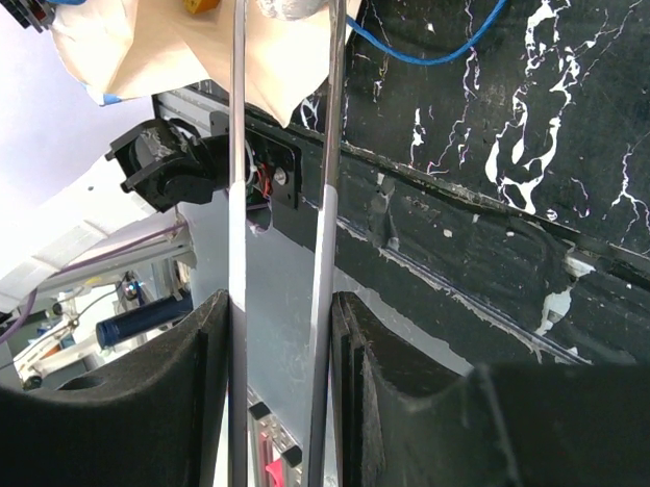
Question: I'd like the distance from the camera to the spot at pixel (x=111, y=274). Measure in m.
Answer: 0.781

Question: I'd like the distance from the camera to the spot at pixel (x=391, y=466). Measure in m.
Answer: 0.061

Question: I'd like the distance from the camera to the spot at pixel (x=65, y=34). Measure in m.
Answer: 0.292

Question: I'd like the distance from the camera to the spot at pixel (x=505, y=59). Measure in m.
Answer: 0.263

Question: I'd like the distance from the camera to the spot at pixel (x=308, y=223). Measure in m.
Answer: 0.485

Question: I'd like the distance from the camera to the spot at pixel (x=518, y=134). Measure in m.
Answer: 0.271

